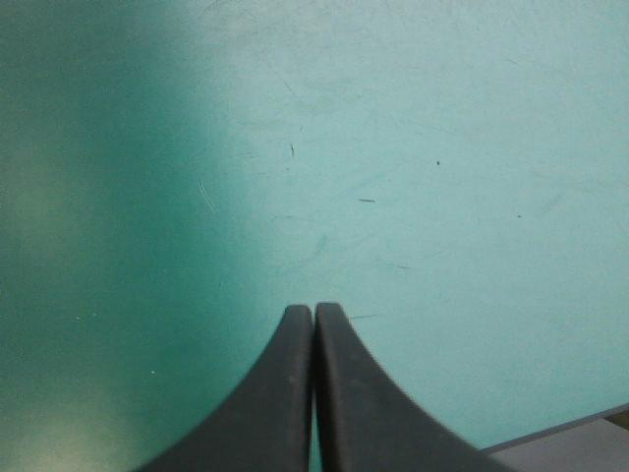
> Guess how far the point at (341,230) is from the lens. In cm, please. Answer in JSON.
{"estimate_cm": 25.5}
> the depth at the point at (152,269)? In cm, please. Answer in JSON.
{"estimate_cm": 24.1}
> From this vantage point, how far off is the point at (205,118)? In cm, please. Answer in JSON.
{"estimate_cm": 28.1}
> Along the viewing direction, how far away is the point at (426,132)? In cm, please. Answer in JSON.
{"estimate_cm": 28.4}
> Estimate the real-world distance between the point at (427,354) and the point at (426,132). In cm, please. Answer in JSON.
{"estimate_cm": 12.7}
